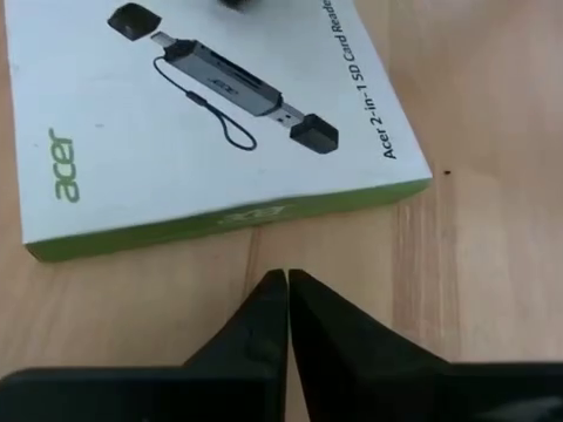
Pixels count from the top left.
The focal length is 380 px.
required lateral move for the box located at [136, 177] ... left
